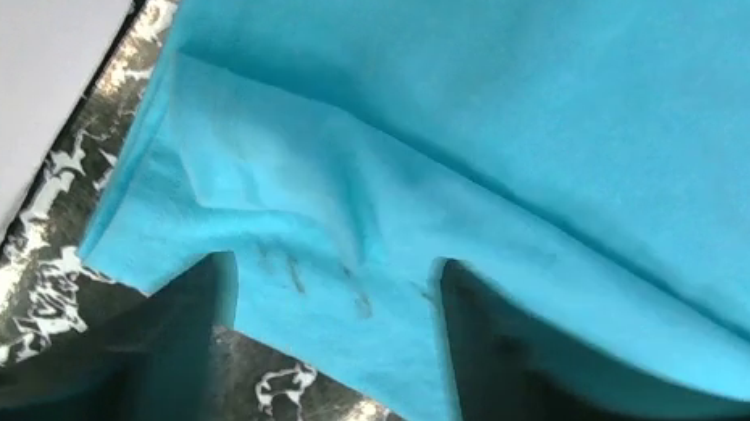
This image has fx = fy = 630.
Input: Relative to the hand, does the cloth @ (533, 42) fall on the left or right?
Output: Right.
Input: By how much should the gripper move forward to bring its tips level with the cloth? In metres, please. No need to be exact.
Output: Roughly 0.06 metres.
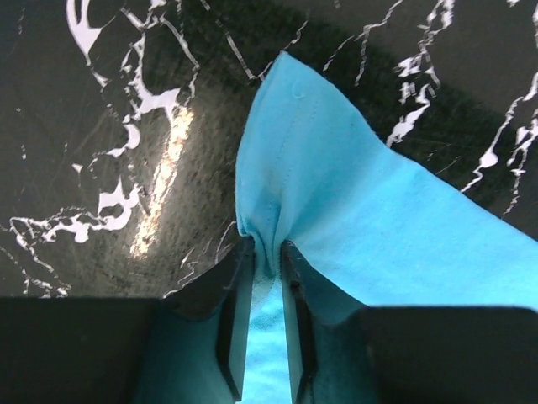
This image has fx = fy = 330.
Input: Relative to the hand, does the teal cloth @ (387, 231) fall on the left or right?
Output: Right.
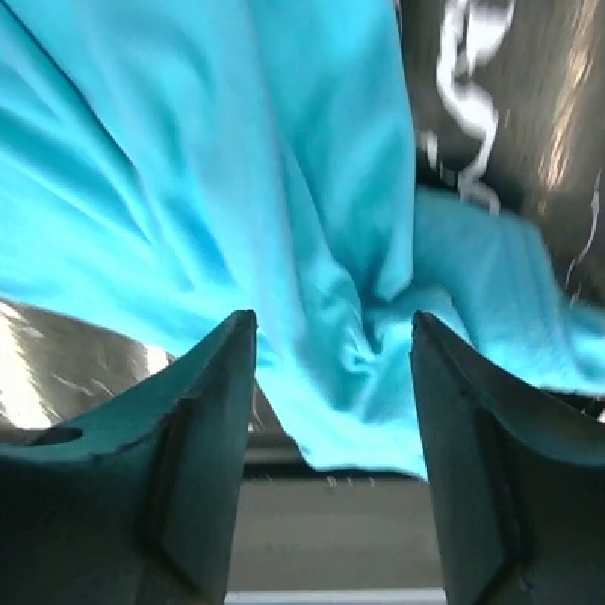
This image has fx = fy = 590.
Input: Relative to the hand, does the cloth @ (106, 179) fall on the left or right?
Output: Left.
